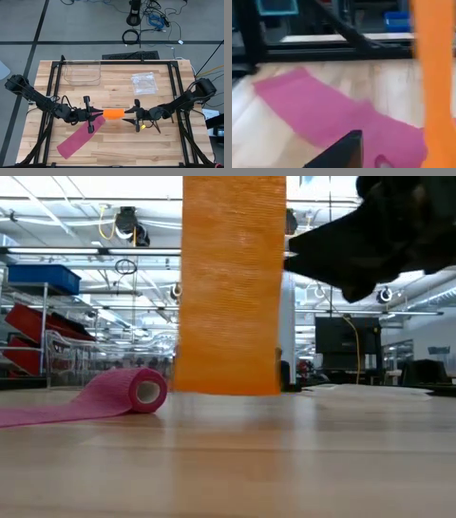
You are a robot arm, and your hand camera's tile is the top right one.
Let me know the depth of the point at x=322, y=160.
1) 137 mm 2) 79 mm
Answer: 2
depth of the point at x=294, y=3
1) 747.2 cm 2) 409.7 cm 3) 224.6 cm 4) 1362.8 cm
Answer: 3
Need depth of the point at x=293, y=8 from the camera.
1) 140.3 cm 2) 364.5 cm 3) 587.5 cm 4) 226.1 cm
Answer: 4
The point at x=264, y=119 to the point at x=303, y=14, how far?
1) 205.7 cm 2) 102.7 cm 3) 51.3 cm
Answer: 1
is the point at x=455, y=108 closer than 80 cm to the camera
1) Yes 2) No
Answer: 1
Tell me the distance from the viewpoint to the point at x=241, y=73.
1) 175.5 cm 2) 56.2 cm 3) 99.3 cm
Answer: 2
